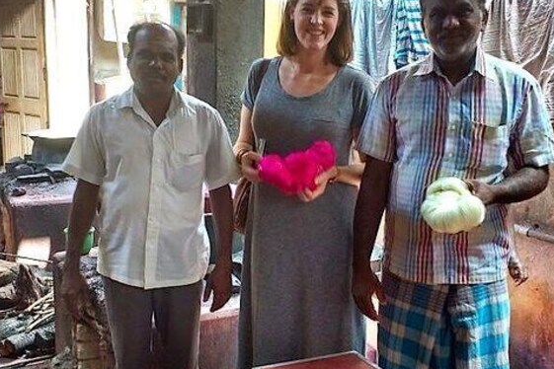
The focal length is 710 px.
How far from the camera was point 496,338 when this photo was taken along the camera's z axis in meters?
2.50

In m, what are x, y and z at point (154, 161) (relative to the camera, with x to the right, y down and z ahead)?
(-0.51, -0.10, 2.96)

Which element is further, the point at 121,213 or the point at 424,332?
the point at 121,213

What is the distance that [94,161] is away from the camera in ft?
9.91

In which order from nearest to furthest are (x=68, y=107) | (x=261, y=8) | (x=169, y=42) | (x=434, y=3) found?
(x=434, y=3) < (x=169, y=42) < (x=261, y=8) < (x=68, y=107)

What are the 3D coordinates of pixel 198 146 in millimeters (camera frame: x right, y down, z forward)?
(-334, -163, 3062)

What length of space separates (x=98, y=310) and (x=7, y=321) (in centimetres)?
169

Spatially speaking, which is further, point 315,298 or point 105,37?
point 105,37

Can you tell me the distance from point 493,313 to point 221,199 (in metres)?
1.27

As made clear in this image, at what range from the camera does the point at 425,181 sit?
8.11 feet

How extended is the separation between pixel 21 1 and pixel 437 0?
354 inches

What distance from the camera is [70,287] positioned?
3.17 m

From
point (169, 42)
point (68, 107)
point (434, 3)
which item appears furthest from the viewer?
point (68, 107)

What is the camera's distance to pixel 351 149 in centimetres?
293

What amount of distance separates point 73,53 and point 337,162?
784cm

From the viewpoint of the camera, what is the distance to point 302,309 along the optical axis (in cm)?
295

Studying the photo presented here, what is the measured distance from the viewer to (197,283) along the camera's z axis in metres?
3.16

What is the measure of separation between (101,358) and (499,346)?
2.48m

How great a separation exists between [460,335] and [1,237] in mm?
5445

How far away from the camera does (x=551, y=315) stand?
5.28m

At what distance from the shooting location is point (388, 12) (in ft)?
20.4

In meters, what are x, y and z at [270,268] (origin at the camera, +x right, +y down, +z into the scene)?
(-0.03, 0.35, 2.93)

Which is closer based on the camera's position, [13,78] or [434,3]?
[434,3]
